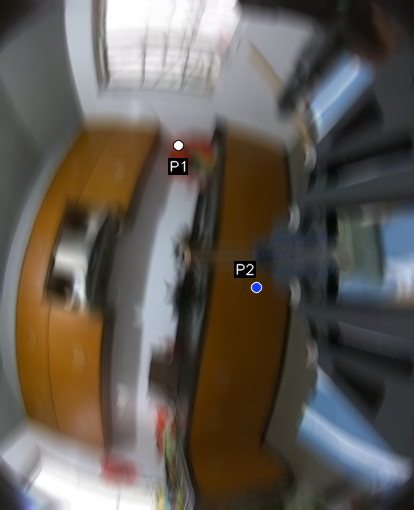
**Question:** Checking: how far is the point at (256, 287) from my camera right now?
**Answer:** About 144 centimetres

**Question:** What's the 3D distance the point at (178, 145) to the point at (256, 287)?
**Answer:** About 175 centimetres

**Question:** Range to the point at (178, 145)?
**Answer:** About 199 centimetres

